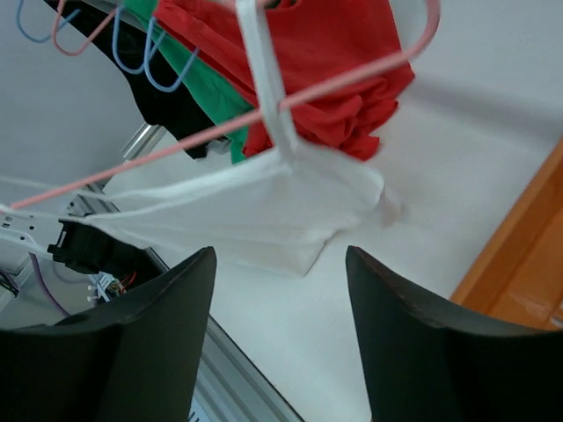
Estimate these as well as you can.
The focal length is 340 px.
Operator: Please report the distance between the fingertips and the red garment at [323, 39]. Report lengths in millimetres. A rough figure will do.
Robot: 390 mm.
Operator: Could you estimate how far the white garment at [268, 211] is from the fingertips of the gripper in millimetres? A rough figure will do.
Robot: 139 mm.
